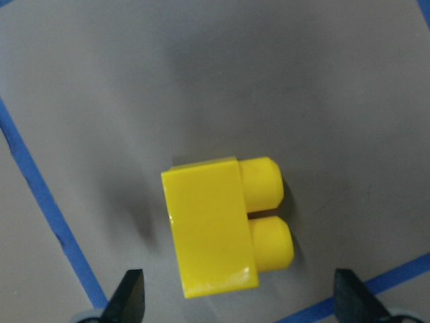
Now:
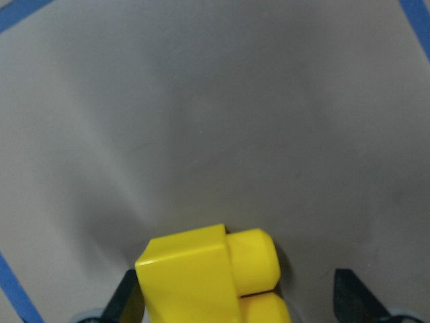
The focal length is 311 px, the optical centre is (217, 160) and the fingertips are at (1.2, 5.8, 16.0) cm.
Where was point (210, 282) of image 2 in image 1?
[224, 195]
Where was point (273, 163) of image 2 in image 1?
[282, 104]
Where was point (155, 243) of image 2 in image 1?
[176, 166]
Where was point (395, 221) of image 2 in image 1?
[387, 162]
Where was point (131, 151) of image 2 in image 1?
[147, 93]
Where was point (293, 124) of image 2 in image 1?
[301, 71]
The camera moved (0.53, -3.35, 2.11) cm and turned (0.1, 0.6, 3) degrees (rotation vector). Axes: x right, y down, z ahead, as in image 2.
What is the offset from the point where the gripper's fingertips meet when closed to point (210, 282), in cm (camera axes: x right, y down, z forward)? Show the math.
Same point in image 1: (224, 195)
Lens distortion: small
Corrected for the turn = (224, 195) rotated by (-0.1, -0.6, -3) degrees = (223, 195)
Parallax in y = 195 - 282 = -87 px
Pixels from centre = 195 - 160 = 35 px
Depth = (focal length · move down - pixels from centre · move ahead) / parallax = (311 · (-3.35) - 35 · 2.11) / (-87) = (-1041.85 - 73.85) / (-87) = -1115.7 / (-87) = 12.8 cm
Right of the camera = (x - centre x) · depth / focal length = (210 - 217) · 12.8 / 311 = -0.3 cm
Down from the camera = (y - centre y) · depth / focal length = (282 - 160) · 12.8 / 311 = 5.0 cm
Offset = (right, down, depth) - fingertips = (-0.3, 5.0, 12.8) - (1.2, 5.8, 16.0) = (-1.5, -0.8, -3.2) cm
If I closed now, would that point be between the fingertips? maybe
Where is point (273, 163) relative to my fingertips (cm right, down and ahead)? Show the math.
Same point in image 1: (282, 104)
Lens distortion: small
Corrected for the turn = (282, 104) rotated by (-0.1, -0.6, -3) degrees = (276, 101)
Parallax in y = 101 - 163 = -62 px
Pixels from centre = 101 - 160 = -59 px
Depth = (focal length · move down - pixels from centre · move ahead) / parallax = (311 · (-3.35) - (-59) · 2.11) / (-62) = (-1041.85 - (-124.49)) / (-62) = -917.36 / (-62) = 14.8 cm
Right of the camera = (x - centre x) · depth / focal length = (273 - 217) · 14.8 / 311 = 2.7 cm
Down from the camera = (y - centre y) · depth / focal length = (163 - 160) · 14.8 / 311 = 0.1 cm
Offset = (right, down, depth) - fingertips = (2.7, 0.1, 14.8) - (1.2, 5.8, 16.0) = (1.5, -5.7, -1.2) cm
If I closed now, would that point be between the fingertips? no
